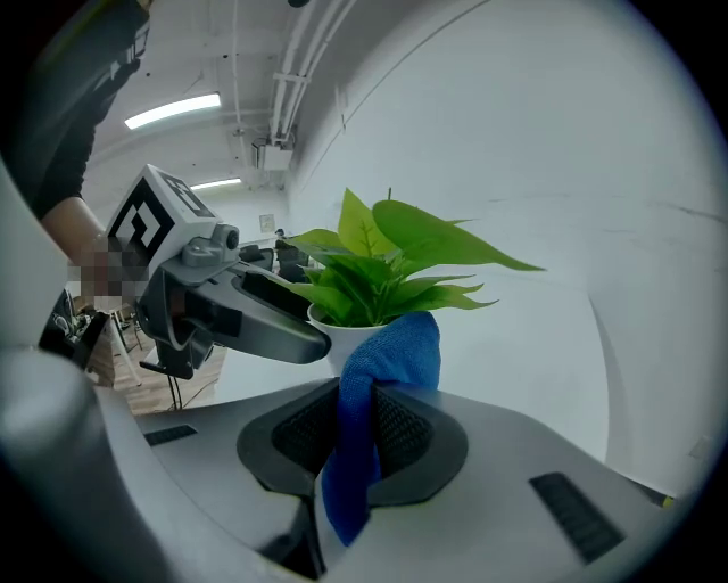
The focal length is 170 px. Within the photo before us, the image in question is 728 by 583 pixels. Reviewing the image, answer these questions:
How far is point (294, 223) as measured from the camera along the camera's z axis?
4607 millimetres

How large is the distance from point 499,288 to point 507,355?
30.4 centimetres

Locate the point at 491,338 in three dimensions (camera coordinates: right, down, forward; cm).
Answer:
(61.3, 22.8, 70.0)

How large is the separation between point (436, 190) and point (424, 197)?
0.283 feet

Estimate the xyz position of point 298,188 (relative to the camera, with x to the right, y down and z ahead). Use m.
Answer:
(-1.500, -2.359, 3.485)

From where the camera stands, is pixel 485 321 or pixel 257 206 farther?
pixel 257 206

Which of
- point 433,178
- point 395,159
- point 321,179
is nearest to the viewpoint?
point 433,178

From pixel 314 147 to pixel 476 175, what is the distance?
2697 mm

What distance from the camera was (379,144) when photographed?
1.06 meters

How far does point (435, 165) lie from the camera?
0.77 metres

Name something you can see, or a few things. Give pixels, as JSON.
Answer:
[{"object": "blue cloth", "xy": [381, 370]}]

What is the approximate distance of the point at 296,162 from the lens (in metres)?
3.34

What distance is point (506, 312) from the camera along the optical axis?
624 mm

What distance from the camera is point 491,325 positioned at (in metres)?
0.69

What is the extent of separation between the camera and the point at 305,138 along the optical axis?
2495mm

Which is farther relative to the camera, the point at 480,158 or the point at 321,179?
the point at 321,179

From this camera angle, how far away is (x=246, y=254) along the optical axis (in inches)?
66.19

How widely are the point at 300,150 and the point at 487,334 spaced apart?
423.4cm
